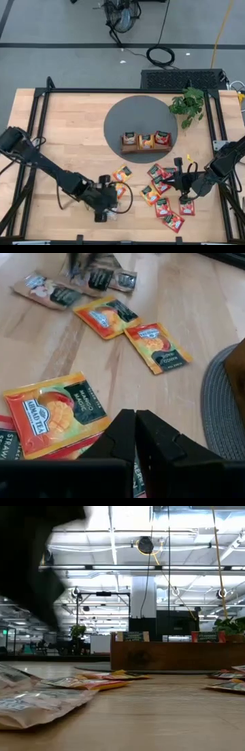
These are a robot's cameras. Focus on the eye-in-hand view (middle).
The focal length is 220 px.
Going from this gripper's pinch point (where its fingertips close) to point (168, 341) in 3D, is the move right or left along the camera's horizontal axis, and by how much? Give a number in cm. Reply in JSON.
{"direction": "right", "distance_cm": 5.6}

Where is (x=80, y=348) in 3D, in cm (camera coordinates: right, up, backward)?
(-4.7, 3.0, -24.7)

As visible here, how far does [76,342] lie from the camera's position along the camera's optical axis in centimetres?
25.0

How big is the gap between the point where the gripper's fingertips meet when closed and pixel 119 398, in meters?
0.112

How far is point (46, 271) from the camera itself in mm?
319

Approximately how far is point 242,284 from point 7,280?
49.5cm

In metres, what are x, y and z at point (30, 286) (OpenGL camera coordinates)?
(-0.122, 0.117, -0.286)

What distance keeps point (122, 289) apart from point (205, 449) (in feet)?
1.064

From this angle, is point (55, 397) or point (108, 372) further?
point (108, 372)

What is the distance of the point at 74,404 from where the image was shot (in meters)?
0.197

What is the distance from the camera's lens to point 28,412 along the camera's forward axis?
0.584 feet

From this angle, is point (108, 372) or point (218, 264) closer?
point (108, 372)

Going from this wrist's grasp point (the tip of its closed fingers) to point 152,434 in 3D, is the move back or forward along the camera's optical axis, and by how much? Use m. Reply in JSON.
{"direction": "back", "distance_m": 0.033}

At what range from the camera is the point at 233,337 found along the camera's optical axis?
0.359 metres

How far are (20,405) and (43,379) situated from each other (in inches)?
1.48

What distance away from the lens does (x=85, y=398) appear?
0.206 m

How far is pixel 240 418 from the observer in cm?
25.3

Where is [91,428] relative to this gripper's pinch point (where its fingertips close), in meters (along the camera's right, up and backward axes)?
(-0.033, -0.026, -0.079)

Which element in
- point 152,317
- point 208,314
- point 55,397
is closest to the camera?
point 55,397

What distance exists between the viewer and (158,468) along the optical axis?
7.0 cm

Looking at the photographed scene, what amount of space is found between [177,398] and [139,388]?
44 mm

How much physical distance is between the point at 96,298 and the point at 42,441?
220 mm

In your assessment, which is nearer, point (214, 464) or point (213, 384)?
point (214, 464)

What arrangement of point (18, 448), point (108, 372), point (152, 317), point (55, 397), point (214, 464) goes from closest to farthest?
1. point (214, 464)
2. point (18, 448)
3. point (55, 397)
4. point (108, 372)
5. point (152, 317)

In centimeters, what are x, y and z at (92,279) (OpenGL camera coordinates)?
(-4.4, 14.1, -32.4)

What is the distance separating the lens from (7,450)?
0.514 feet

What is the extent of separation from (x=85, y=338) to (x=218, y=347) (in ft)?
0.648
